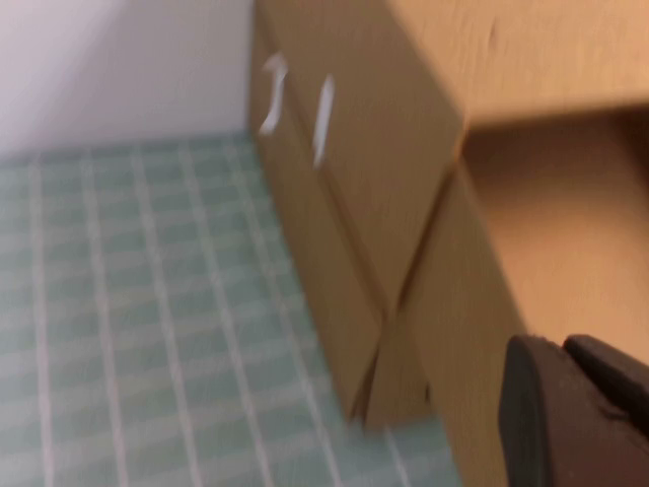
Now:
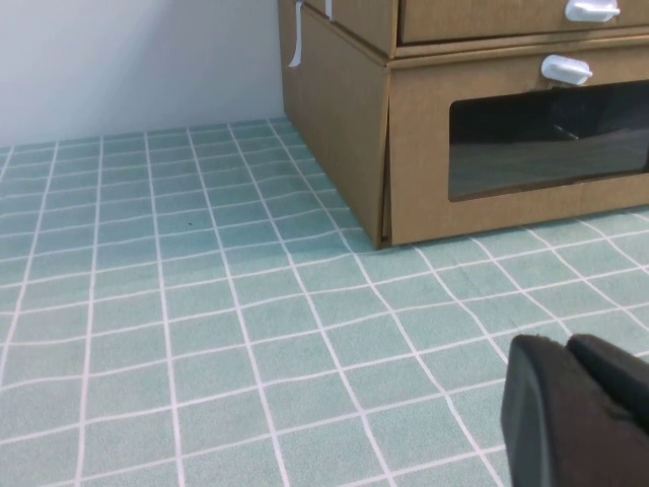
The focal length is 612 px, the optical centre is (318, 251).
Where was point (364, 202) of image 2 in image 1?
[335, 365]
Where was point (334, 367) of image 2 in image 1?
out of view
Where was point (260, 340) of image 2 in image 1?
out of view
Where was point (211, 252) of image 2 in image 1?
[169, 415]
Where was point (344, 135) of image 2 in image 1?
[320, 276]
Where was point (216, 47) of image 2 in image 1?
[169, 66]
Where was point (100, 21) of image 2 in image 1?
[23, 40]
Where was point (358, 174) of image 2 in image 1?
[332, 334]
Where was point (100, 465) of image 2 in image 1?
out of view
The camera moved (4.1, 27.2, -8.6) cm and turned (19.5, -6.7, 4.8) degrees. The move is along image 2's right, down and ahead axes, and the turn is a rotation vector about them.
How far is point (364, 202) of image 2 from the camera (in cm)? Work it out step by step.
Same point in image 1: (335, 365)
Lens distortion: small
Without the rotation = (335, 365) rotated by (-19.5, 6.7, -4.8) degrees = (436, 603)
Shift in y = 603 - 202 = 401 px
Pixels from centre = 603 - 251 = 352 px
Depth = (focal length * move down - pixels from centre * move ahead) / shift = (612 * 27.2 - 352 * (-8.6)) / 401 = (16646.4 - (-3027.2)) / 401 = 19673.6 / 401 = 49.1 cm
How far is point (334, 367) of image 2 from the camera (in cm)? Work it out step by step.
Same point in image 1: out of view, so can't triangulate
Depth ~ 36.6 cm
